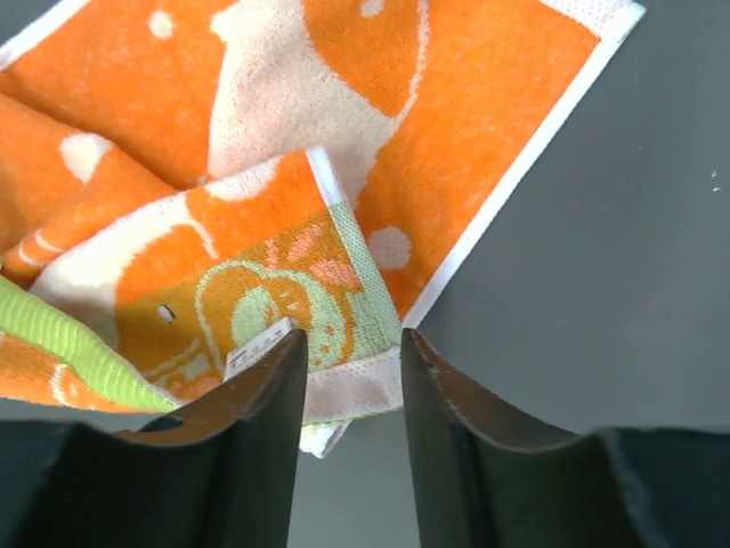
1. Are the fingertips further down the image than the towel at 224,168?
Yes.
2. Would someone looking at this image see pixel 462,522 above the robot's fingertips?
No.
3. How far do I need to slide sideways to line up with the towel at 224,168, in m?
I'd say 0.052 metres to the left.
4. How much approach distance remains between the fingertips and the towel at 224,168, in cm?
Roughly 6.8 centimetres.
